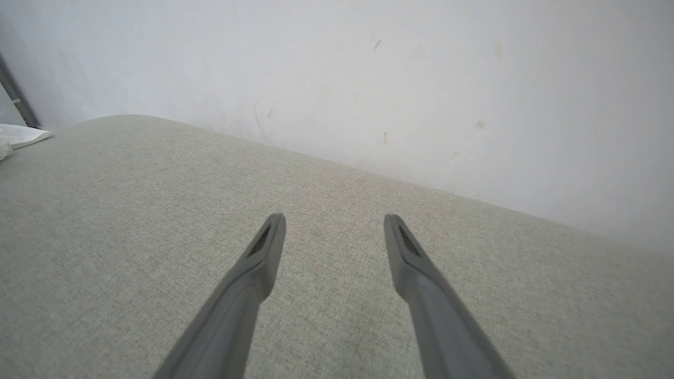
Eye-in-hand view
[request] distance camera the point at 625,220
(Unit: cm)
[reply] 30.9 centimeters
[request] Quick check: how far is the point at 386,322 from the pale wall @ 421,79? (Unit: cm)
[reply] 30.3 centimeters
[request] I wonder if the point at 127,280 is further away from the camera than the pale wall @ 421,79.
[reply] no
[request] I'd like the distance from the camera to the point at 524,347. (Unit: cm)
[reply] 13.9 centimeters
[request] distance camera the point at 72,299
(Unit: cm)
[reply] 14.9 centimeters
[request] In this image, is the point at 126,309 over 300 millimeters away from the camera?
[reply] no
